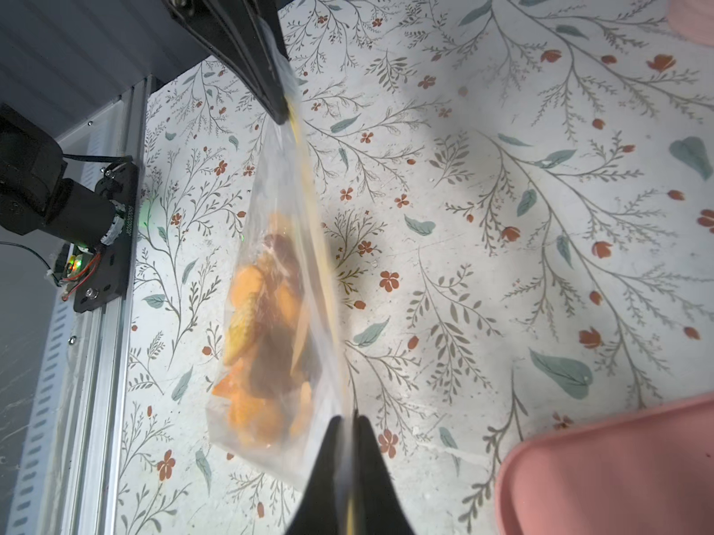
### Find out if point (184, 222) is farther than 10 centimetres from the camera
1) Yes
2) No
1

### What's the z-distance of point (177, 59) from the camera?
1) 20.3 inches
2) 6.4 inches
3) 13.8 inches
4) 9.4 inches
1

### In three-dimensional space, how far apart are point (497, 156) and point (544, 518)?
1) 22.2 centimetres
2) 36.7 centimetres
1

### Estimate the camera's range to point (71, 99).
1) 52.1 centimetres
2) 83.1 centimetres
1

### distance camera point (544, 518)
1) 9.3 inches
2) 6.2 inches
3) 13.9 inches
2

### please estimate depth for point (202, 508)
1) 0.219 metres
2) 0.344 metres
1

